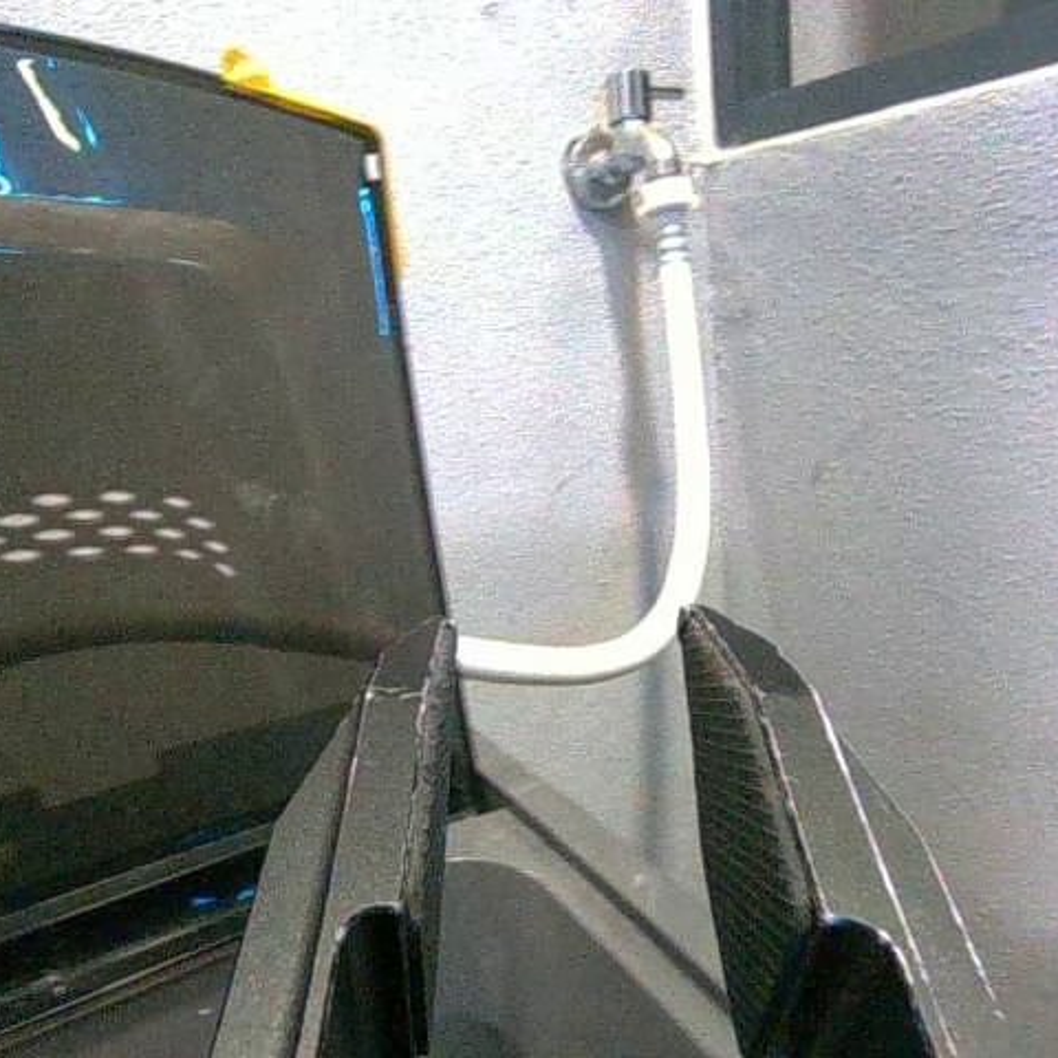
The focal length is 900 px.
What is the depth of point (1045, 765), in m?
0.525
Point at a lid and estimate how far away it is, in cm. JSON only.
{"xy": [84, 523], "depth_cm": 30.0}
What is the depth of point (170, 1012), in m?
0.306
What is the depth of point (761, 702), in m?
0.085
